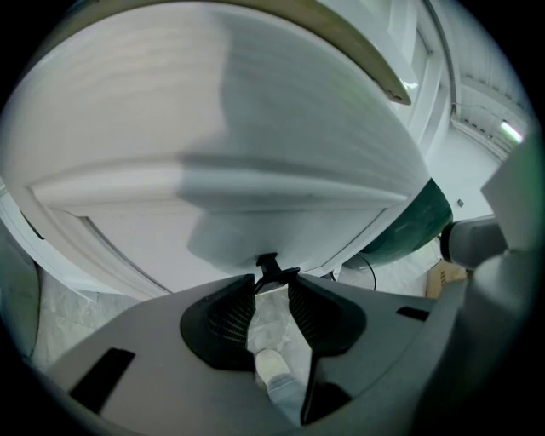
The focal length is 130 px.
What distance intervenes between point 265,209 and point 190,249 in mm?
60

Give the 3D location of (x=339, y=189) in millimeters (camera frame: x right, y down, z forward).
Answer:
(43, -17, 74)

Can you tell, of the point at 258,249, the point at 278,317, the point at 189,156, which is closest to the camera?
the point at 189,156

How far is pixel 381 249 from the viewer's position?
1.496ft

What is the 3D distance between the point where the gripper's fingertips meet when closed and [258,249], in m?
0.034

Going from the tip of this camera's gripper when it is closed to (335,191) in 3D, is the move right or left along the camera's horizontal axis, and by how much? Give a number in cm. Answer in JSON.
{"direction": "right", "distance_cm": 3.2}

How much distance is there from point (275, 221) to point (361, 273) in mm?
931

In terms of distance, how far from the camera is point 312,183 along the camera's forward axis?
66 mm

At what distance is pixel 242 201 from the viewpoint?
62mm

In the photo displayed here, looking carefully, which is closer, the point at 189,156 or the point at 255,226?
the point at 189,156

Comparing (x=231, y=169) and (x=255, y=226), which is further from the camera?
(x=255, y=226)

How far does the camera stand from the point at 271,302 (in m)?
0.516

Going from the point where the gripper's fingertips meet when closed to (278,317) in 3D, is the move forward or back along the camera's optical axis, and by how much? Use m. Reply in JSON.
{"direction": "forward", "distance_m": 0.369}

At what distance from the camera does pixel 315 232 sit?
0.105 meters

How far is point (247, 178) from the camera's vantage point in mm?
53

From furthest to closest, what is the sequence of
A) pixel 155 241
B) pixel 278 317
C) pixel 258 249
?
1. pixel 278 317
2. pixel 258 249
3. pixel 155 241

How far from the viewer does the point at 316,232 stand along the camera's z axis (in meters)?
0.106

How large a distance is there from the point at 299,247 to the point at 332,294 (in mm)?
55

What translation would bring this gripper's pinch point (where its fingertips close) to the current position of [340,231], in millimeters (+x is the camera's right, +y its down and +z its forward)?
(60, -38, 6)

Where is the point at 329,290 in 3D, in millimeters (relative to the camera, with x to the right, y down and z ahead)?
(33, 43, 63)

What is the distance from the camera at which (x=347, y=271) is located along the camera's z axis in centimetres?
69.4

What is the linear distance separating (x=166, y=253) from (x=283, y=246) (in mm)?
91

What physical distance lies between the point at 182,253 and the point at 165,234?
2.3 cm

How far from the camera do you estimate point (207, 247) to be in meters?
0.083

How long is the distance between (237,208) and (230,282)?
2.03 inches

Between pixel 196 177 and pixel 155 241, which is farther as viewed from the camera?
pixel 155 241

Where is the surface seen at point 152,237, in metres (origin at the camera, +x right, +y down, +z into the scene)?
(-0.073, 0.013, 0.062)
